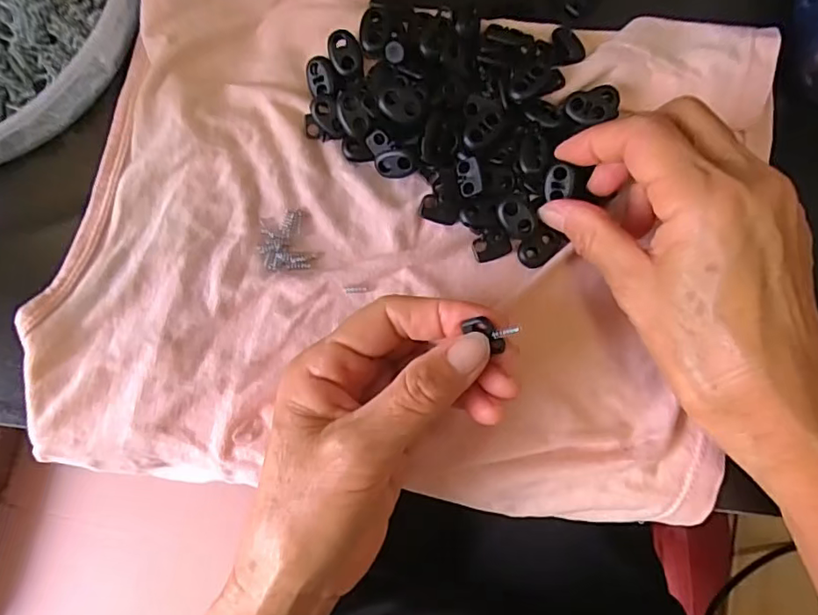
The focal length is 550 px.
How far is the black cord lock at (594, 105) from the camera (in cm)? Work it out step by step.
Edges: (564, 113), (619, 99)
Real size: about 2.6 cm
Size in pixels = sqrt((619 - 564)^2 + (113 - 99)^2) = 57 px
Depth = focal length * real size / size in pixels = 550 * 2.6 / 57 = 25.1 cm
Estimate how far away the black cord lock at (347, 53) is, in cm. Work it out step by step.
Edges: (345, 29), (345, 77)
Real size: about 2.3 cm
Size in pixels = 77 - 29 = 48 px
Depth = focal length * real size / size in pixels = 550 * 2.3 / 48 = 26.4 cm
